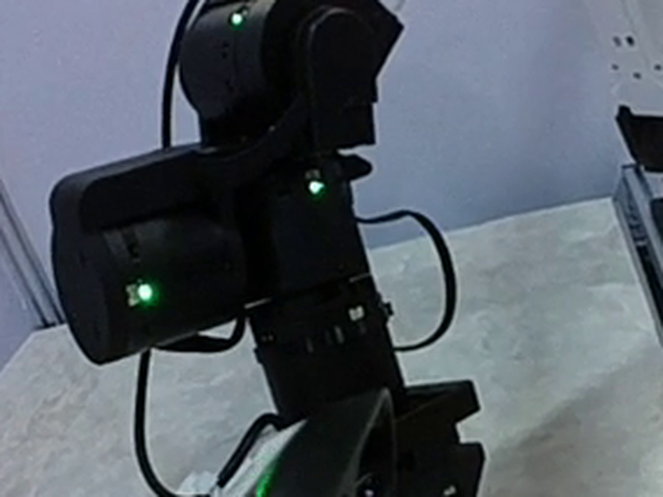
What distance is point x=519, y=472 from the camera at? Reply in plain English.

The camera sees point x=519, y=472 at a depth of 448 millimetres.

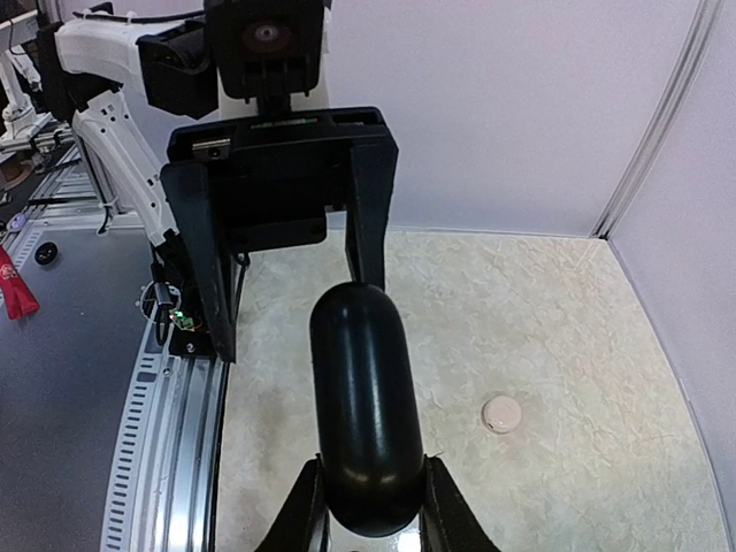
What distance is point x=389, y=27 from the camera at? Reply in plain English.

The camera sees point x=389, y=27 at a depth of 464 millimetres.

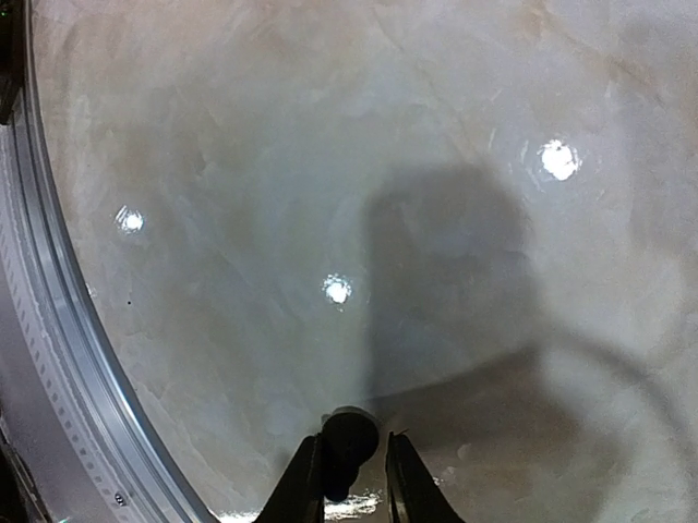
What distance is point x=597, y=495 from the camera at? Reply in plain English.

The camera sees point x=597, y=495 at a depth of 76 millimetres.

